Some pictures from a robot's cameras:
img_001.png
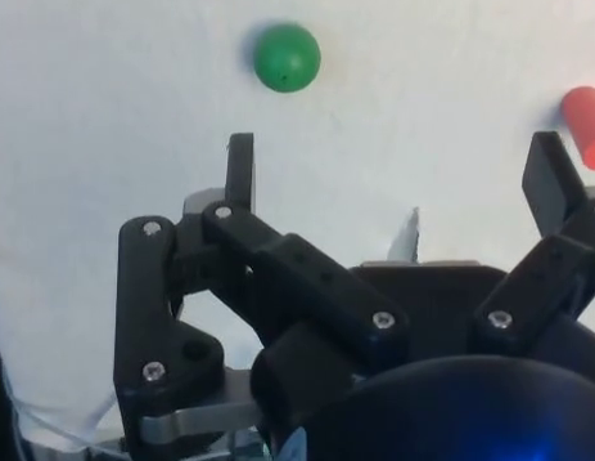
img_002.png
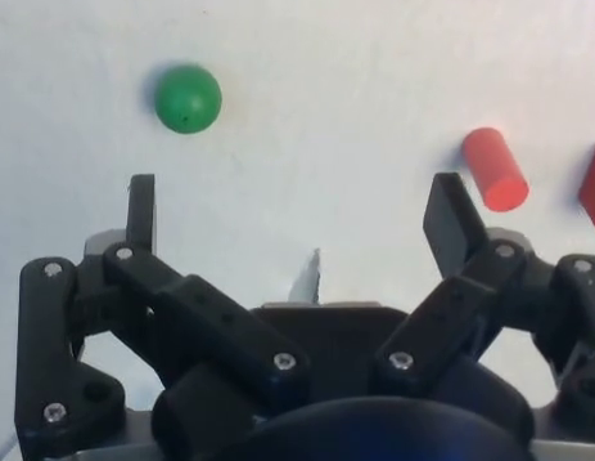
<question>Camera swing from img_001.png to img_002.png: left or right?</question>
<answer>right</answer>
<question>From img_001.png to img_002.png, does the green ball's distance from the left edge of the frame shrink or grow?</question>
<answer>shrink</answer>
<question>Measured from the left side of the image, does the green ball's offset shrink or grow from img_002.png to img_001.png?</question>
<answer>grow</answer>
